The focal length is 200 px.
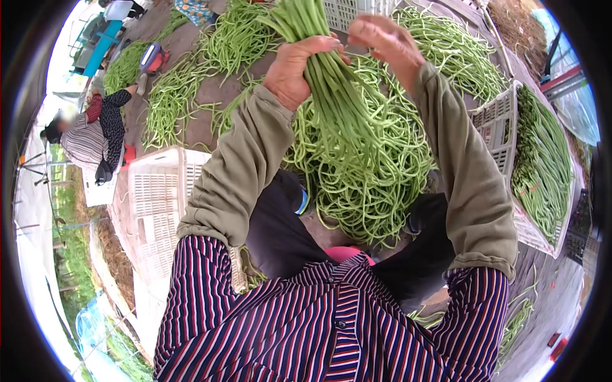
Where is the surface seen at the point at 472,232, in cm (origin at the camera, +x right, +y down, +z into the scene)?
(19.0, 4.6, 16.3)

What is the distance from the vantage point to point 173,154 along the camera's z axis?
1.598ft

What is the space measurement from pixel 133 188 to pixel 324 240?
845 millimetres

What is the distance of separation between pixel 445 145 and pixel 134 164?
970mm

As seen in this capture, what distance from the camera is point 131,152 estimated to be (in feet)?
3.479

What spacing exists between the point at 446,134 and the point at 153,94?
1.611 metres

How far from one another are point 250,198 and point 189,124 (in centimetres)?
86.6

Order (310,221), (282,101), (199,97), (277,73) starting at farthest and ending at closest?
(199,97), (310,221), (282,101), (277,73)

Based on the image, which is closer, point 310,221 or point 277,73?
point 277,73

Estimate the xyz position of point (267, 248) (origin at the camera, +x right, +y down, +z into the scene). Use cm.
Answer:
(-7.5, 10.6, 35.6)

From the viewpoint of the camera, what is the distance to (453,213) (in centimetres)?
21.1

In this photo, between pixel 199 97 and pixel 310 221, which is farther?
pixel 199 97

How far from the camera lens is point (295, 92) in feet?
0.729

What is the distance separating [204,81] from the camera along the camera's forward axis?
813 millimetres

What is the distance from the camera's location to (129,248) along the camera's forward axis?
122.5 cm

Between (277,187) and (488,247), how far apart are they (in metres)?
0.353

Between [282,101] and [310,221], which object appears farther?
[310,221]

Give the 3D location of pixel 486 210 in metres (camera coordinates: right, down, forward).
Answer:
(0.210, 0.022, 0.157)

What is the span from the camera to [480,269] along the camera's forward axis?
0.451 feet

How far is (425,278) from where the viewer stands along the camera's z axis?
282 millimetres

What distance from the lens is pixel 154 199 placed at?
708 mm

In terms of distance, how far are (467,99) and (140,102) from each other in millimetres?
2106

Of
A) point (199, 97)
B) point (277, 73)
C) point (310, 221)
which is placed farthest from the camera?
point (199, 97)
